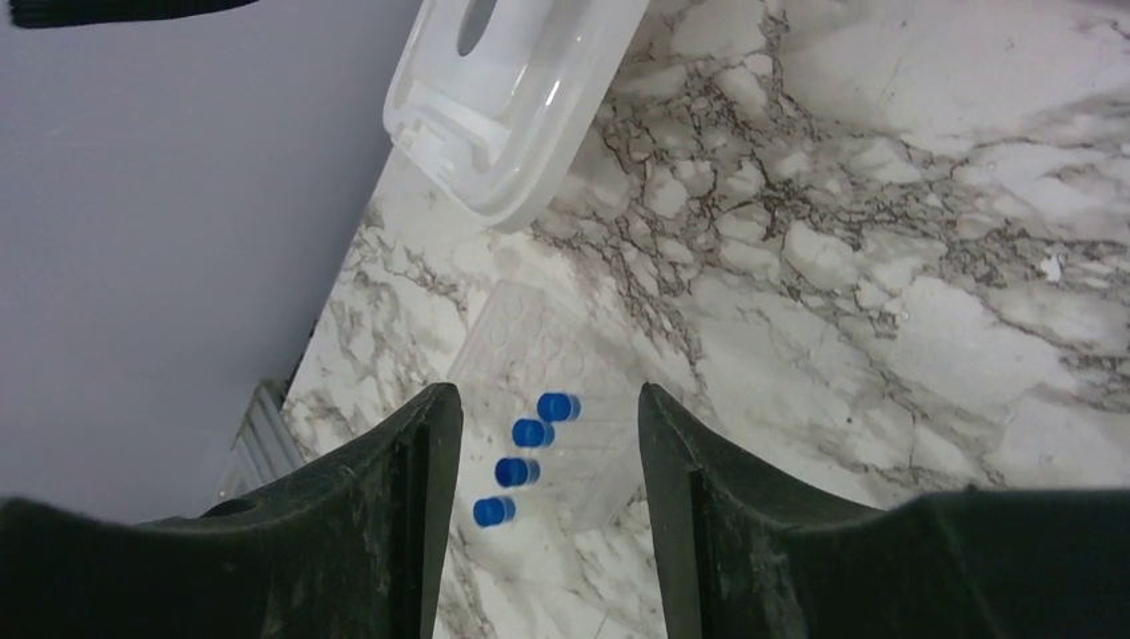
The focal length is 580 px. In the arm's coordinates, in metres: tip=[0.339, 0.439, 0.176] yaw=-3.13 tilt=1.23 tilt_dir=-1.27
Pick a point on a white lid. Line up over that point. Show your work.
White lid: pixel (492, 107)
Where the gripper would land: (773, 430)
Error right in the picture: about -0.060 m
Error up in the picture: about 0.132 m
Picture right, in the arm's axes = (cos(yaw), sin(yaw)) = (cos(-3.13), sin(-3.13)) = (-1.000, -0.012)
Picture up, in the arm's axes = (-sin(yaw), cos(yaw)) = (0.012, -1.000)
Move = error right * picture right + error up * picture up = -0.060 * (-1.000, -0.012) + 0.132 * (0.012, -1.000) = (0.062, -0.131) m
Goal = tip + move = (0.339, 0.439) + (0.062, -0.131) = (0.401, 0.308) m
Length of the move = sqrt(0.062^2 + (-0.131)^2) = 0.145 m
Already lined up (within 0.02 m)? 0.145 >= 0.02, so no
